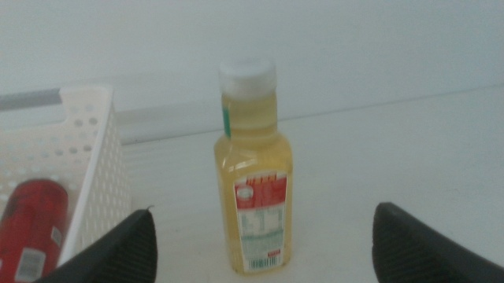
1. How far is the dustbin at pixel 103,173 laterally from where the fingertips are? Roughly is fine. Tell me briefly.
12cm left or so.
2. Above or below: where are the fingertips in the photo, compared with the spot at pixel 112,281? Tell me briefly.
In the photo, the fingertips are above the spot at pixel 112,281.
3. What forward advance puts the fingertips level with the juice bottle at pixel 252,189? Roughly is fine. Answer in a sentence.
That'd be 14cm.
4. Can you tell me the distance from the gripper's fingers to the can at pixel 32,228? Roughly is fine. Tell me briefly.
Looks like 29cm.
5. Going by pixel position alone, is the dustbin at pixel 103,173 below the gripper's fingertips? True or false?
False.
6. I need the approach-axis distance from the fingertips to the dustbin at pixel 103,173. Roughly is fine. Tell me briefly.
About 15cm along the axis.
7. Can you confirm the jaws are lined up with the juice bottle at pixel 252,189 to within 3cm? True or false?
false
